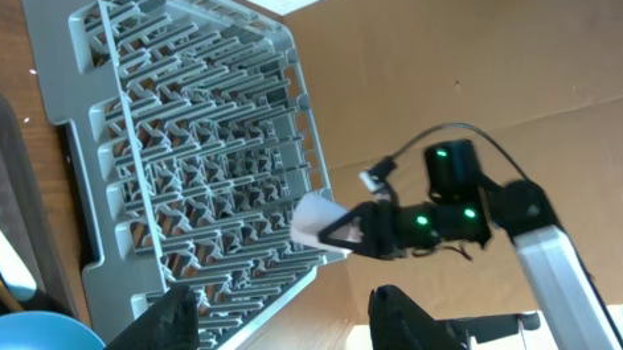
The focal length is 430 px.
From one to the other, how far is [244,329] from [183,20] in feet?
1.496

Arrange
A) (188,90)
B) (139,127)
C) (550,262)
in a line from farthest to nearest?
(188,90)
(139,127)
(550,262)

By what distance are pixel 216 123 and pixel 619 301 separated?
33.82 inches

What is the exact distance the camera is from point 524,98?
0.878m

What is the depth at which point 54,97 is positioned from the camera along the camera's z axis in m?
0.417

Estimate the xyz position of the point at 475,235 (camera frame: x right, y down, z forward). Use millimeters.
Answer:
(198, 73, 537)

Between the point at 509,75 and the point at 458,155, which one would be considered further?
the point at 509,75

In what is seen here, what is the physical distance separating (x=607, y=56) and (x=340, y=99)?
524 millimetres

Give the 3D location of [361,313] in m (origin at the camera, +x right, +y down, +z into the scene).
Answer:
(0.125, 0.350, 1.110)

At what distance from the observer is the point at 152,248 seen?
40.3cm

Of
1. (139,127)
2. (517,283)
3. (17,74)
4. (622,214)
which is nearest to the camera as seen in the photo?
(17,74)

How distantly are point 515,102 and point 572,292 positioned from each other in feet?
1.671

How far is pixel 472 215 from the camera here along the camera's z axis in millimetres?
537

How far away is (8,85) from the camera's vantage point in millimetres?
393

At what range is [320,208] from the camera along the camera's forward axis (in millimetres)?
614

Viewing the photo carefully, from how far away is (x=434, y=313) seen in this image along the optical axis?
1.050m

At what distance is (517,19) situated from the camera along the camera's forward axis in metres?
0.858

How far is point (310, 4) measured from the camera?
1001mm

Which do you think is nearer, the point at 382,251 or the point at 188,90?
the point at 382,251

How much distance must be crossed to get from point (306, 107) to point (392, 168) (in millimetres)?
271

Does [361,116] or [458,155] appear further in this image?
[361,116]

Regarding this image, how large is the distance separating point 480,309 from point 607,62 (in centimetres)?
57.7

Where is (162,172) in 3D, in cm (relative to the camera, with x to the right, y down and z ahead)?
(-19.2, -0.3, 54.2)
